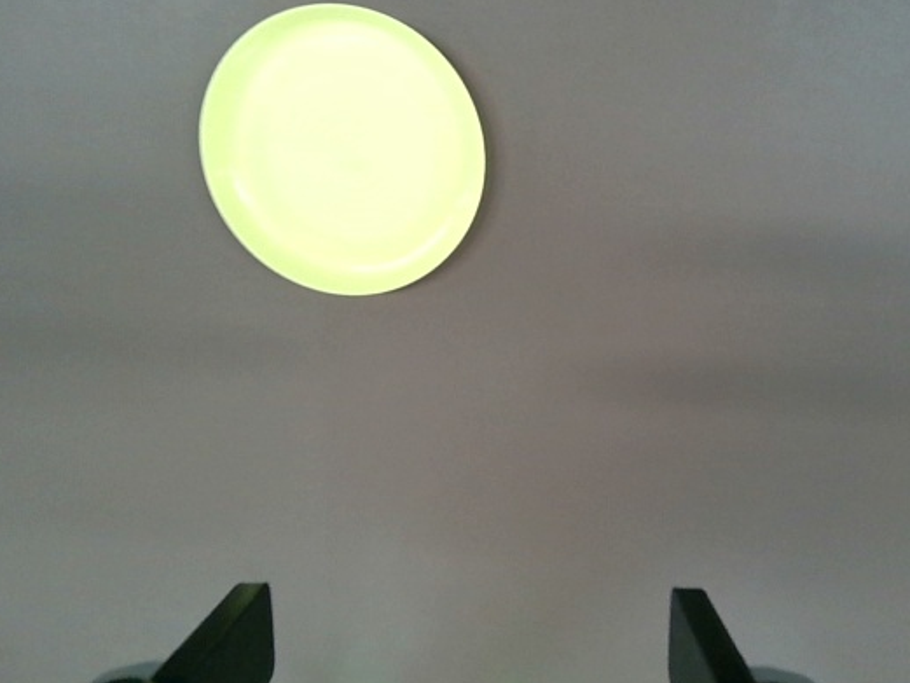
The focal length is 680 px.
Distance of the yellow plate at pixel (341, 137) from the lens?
45.4 cm
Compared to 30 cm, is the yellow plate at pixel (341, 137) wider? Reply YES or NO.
NO
